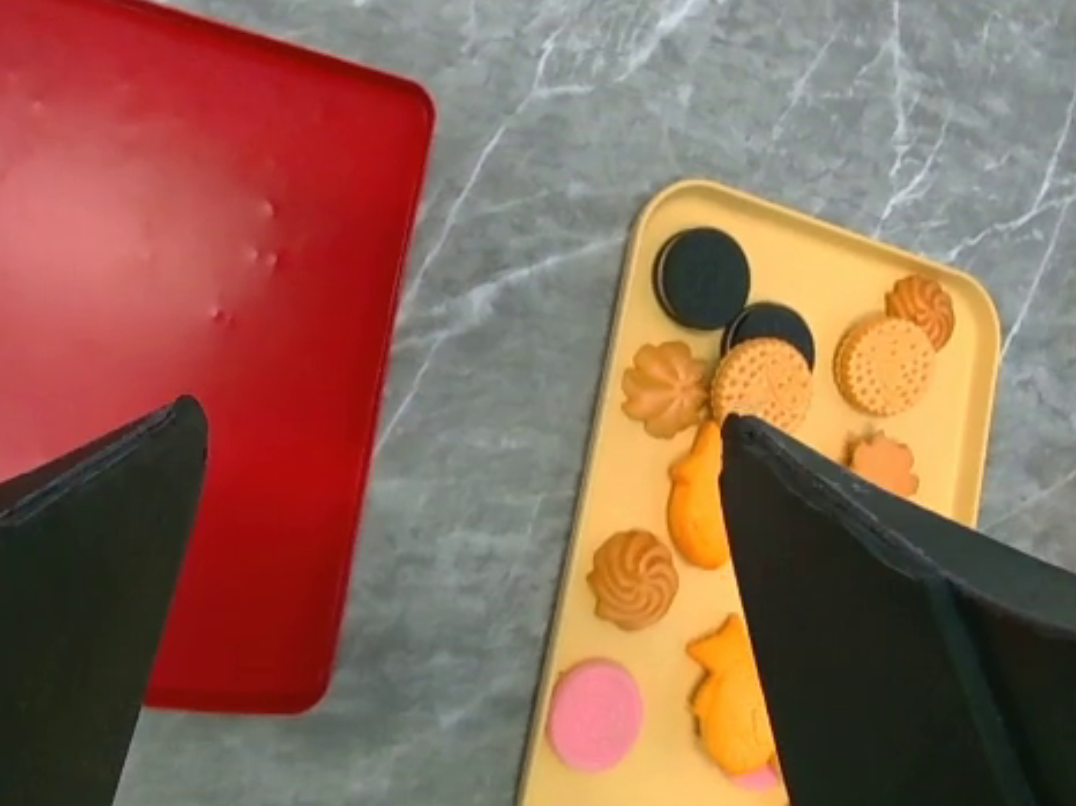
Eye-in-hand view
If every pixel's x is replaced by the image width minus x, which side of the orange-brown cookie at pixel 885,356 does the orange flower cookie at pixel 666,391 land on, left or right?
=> right
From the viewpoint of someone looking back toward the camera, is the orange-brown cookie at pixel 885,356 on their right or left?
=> left
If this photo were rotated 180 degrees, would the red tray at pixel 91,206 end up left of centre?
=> no
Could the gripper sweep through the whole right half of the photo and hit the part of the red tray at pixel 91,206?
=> no
